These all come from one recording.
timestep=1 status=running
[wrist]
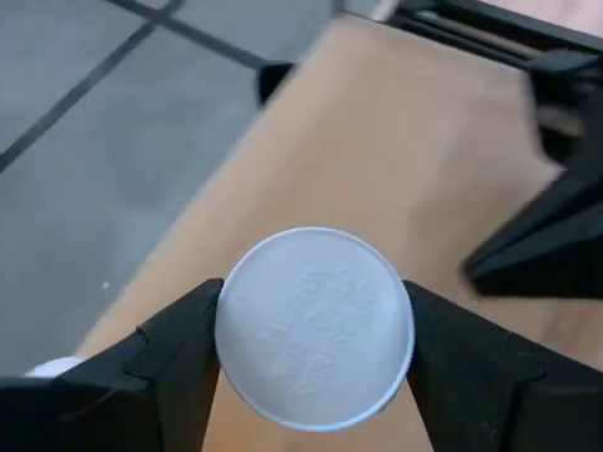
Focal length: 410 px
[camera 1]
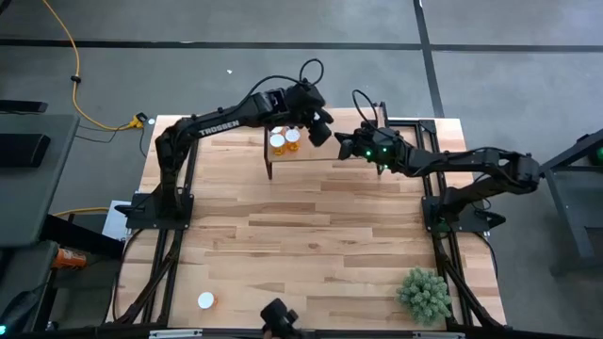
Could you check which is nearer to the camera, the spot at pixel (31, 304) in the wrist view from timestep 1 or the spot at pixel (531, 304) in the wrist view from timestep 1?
The spot at pixel (531, 304) in the wrist view from timestep 1
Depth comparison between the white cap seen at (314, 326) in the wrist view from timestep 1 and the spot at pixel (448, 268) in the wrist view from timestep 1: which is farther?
The spot at pixel (448, 268) in the wrist view from timestep 1
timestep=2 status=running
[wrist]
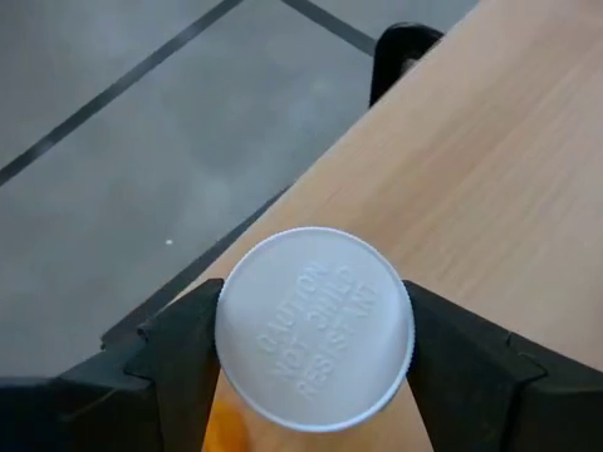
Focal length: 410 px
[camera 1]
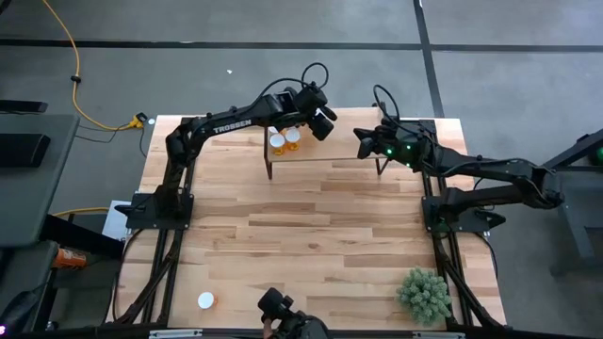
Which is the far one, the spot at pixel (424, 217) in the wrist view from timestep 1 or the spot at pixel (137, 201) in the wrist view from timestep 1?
The spot at pixel (137, 201) in the wrist view from timestep 1
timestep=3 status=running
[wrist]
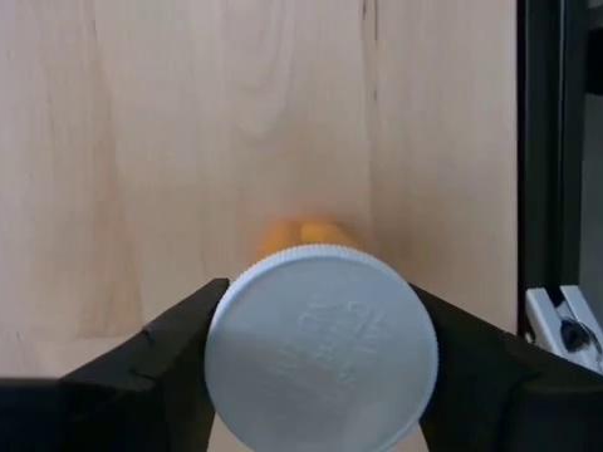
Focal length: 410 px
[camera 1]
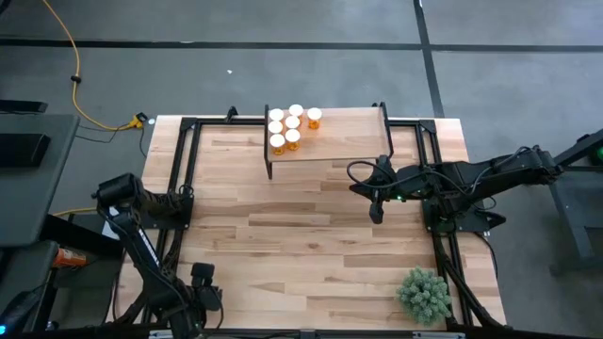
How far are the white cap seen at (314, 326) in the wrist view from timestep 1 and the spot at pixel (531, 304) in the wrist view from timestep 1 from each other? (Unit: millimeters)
162 millimeters
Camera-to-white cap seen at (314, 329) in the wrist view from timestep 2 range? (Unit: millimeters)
92 millimeters
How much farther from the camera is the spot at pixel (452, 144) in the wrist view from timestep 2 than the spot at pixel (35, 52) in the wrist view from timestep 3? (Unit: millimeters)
54 millimeters
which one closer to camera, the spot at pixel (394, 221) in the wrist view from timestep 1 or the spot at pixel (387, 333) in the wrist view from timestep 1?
The spot at pixel (387, 333) in the wrist view from timestep 1
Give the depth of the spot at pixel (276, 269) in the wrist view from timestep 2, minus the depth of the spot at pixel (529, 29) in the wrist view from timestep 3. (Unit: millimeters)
-46 millimeters
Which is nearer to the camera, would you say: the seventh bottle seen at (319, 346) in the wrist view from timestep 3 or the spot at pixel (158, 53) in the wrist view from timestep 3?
The seventh bottle seen at (319, 346) in the wrist view from timestep 3
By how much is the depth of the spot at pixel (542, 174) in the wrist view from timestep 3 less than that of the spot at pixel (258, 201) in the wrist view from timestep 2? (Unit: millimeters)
1209 millimeters
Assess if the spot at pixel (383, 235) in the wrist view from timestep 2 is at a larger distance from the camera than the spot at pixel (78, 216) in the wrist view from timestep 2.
No
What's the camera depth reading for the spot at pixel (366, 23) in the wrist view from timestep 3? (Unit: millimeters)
143 millimeters
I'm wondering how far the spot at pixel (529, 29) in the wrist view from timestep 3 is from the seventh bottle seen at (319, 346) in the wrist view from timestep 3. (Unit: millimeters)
134 millimeters
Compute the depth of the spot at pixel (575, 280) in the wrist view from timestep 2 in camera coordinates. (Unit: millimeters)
162 millimeters
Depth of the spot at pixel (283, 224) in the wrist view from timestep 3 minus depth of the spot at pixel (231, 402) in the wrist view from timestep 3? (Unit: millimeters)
80 millimeters
